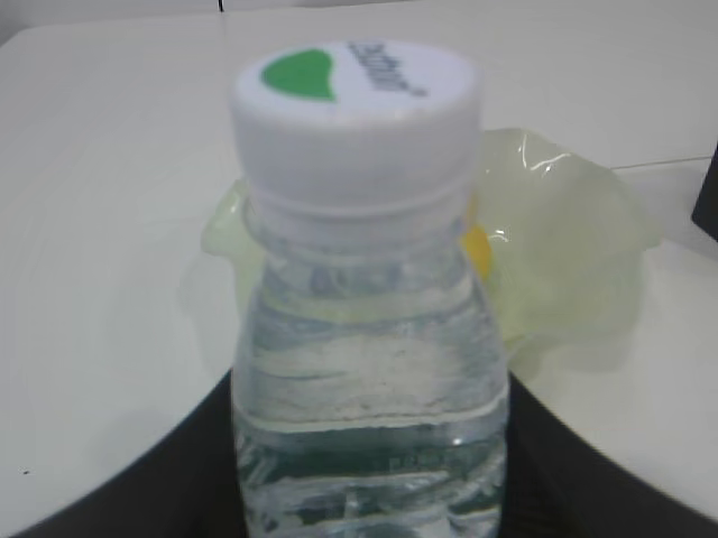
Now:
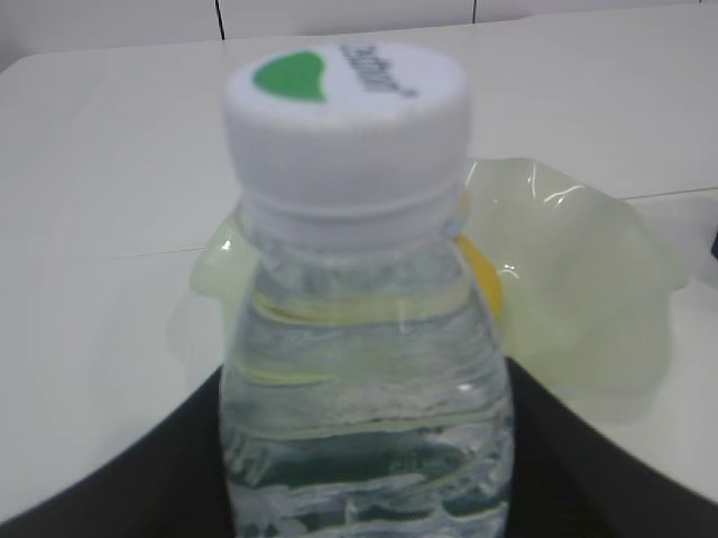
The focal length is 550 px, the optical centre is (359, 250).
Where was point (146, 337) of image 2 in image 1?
[160, 297]
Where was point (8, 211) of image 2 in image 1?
[20, 181]
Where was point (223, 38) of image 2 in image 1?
[222, 10]
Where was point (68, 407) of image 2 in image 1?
[92, 359]
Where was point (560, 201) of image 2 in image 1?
[548, 169]
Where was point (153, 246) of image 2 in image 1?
[162, 214]
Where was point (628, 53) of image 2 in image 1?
[622, 26]
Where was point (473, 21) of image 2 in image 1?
out of view
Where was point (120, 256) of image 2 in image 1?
[131, 223]
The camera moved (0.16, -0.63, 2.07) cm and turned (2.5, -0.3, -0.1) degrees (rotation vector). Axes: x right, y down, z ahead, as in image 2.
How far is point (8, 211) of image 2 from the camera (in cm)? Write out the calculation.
Match in image 1: (20, 181)
Lens distortion: small
Without the rotation = (20, 181) rotated by (-2.5, 0.3, 0.1) degrees = (26, 205)
Disparity in x = 26 - 8 = 18 px
Pixels from centre = 26 - 359 = -333 px
Depth = (focal length * move right - pixels from centre * move ahead) / disparity = (550 * 0.16 - (-333) * 2.07) / 18 = (88 - (-689.31)) / 18 = 777.31 / 18 = 43.2 cm
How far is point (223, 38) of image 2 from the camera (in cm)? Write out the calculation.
Match in image 1: (222, 10)
Lens distortion: small
Without the rotation = (222, 10) rotated by (-2.5, 0.3, 0.1) degrees = (228, 38)
Disparity in x = 228 - 223 = 5 px, too small to triangulate
Estimated depth ≈ 86.9 cm
